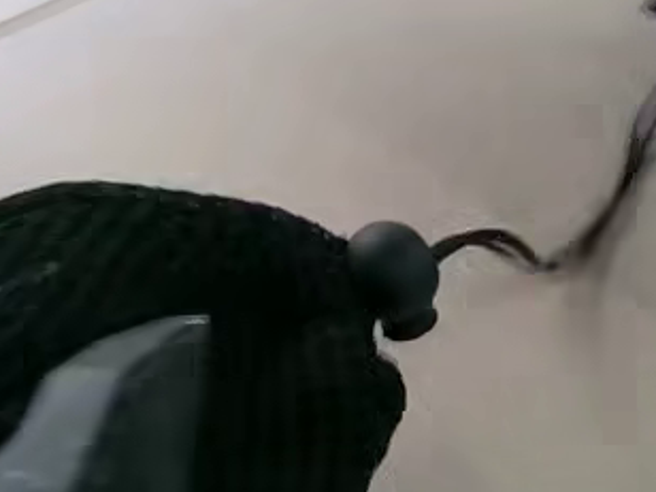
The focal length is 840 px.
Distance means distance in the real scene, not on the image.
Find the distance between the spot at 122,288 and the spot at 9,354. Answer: 1.5 cm
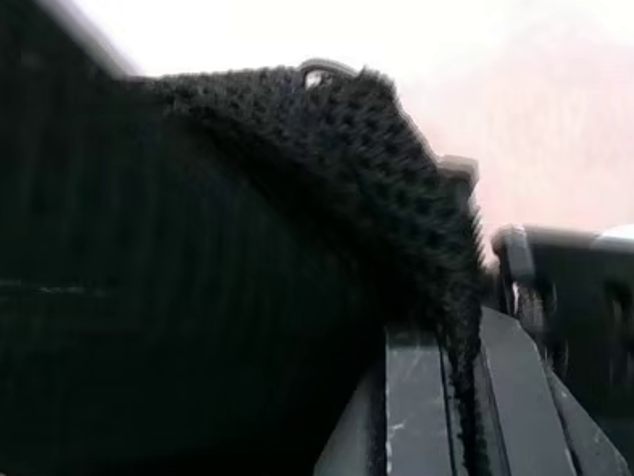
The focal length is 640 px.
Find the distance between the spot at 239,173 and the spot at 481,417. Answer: 4.1 cm
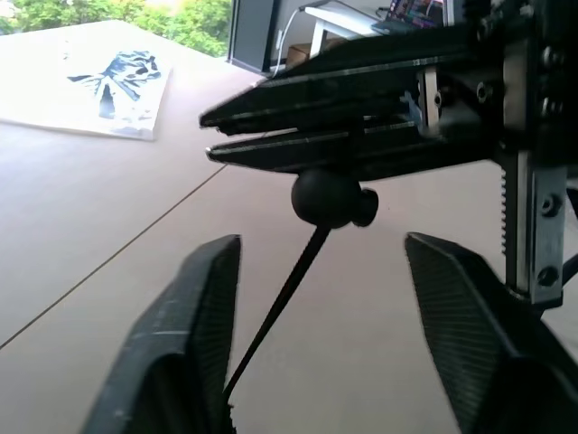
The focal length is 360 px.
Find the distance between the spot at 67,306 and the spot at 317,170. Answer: 19.0 cm
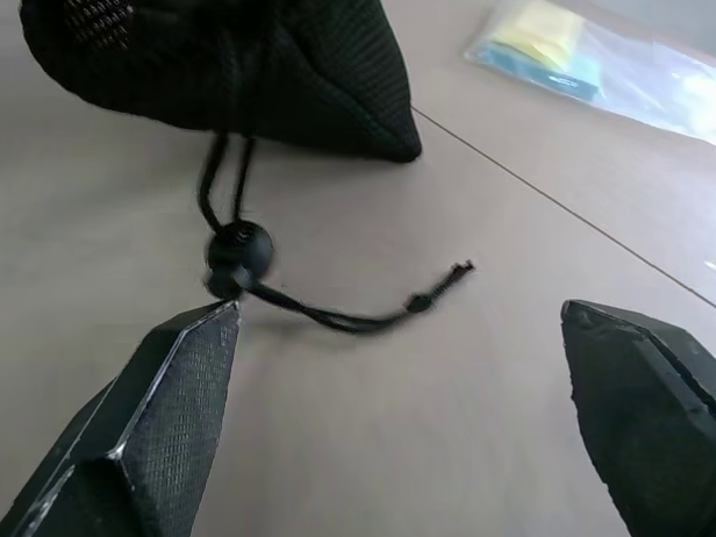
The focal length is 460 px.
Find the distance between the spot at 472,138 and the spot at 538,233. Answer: 7.4 cm
